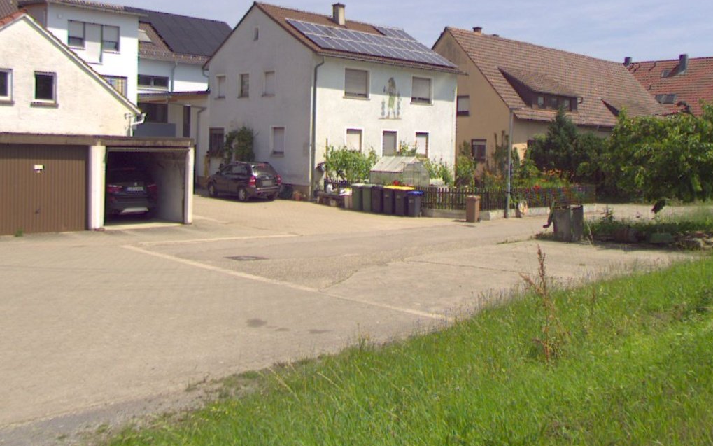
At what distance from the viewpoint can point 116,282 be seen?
36.4 ft

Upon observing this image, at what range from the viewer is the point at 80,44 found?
115 ft

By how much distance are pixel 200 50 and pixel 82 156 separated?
80.6 feet

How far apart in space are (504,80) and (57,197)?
107ft

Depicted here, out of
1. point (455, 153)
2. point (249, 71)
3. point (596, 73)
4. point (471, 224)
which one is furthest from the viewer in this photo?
point (596, 73)

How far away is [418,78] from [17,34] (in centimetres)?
2051

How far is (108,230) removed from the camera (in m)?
18.5

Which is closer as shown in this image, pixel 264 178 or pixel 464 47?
pixel 264 178

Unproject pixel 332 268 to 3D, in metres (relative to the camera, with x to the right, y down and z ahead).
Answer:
(-0.48, 0.82, 13.43)

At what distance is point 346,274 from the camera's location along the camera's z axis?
1283cm

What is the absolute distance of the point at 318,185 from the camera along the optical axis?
31793 millimetres

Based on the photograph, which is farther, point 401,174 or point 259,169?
point 259,169

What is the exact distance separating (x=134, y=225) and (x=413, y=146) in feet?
64.0

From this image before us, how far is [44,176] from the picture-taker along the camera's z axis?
56.9 feet

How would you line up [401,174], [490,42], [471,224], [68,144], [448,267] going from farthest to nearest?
[490,42] → [401,174] → [471,224] → [68,144] → [448,267]

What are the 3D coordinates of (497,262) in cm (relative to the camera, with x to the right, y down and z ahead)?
(286, 74, 1451)

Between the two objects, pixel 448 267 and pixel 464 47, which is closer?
pixel 448 267

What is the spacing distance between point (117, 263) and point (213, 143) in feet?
81.3

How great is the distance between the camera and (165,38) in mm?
40154

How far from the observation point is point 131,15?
36619mm

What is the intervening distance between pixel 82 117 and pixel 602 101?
131ft

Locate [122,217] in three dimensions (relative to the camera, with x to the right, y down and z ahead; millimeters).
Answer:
(-7347, -156, 21397)

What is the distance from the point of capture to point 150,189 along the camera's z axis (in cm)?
2053
